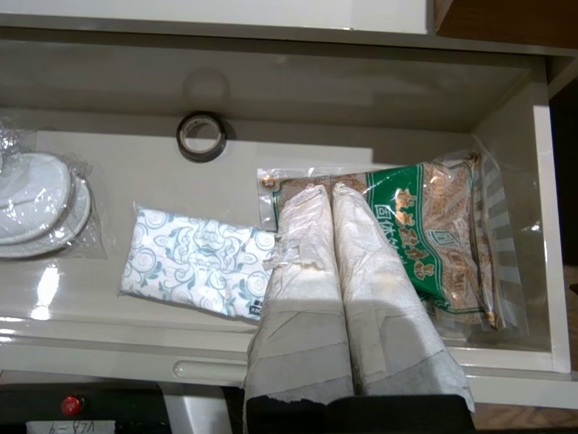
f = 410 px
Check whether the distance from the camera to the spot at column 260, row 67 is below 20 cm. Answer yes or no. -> No.
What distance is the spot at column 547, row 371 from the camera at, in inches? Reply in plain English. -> From the lens, the spot at column 547, row 371 is about 13.0 in away.
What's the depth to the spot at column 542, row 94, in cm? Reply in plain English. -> The spot at column 542, row 94 is at a depth of 39.3 cm.
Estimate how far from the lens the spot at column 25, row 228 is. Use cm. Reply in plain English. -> The range from the camera to the spot at column 25, row 228 is 48.1 cm.
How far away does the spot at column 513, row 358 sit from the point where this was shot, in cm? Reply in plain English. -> From the lens, the spot at column 513, row 358 is about 33.5 cm away.
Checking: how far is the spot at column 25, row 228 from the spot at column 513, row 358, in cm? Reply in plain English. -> The distance of the spot at column 25, row 228 from the spot at column 513, row 358 is about 52.8 cm.
